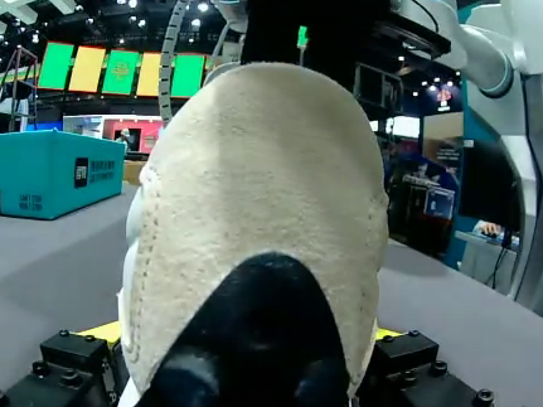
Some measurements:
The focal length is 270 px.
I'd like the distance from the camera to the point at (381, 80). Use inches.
Its depth is about 97.2 inches.
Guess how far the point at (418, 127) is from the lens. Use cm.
Roughly 429.4 centimeters.
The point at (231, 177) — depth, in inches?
The camera is 2.3 inches from the point at (231, 177).
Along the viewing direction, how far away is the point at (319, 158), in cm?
It's roughly 6.3 centimeters from the lens.
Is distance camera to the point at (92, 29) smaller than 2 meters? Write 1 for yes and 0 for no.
0
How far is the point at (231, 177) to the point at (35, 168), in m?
They're about 0.416 meters apart.
